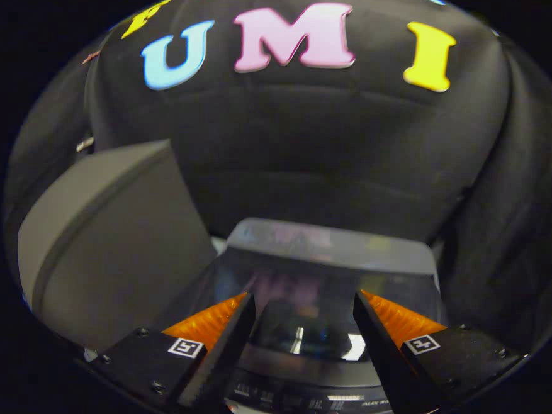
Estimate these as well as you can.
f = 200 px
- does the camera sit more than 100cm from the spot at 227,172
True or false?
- False
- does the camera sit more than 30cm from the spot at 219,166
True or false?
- True
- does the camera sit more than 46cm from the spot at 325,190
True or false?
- True
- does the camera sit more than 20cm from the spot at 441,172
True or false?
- True
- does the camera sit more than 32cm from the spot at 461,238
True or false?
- True
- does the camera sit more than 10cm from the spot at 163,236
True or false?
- True
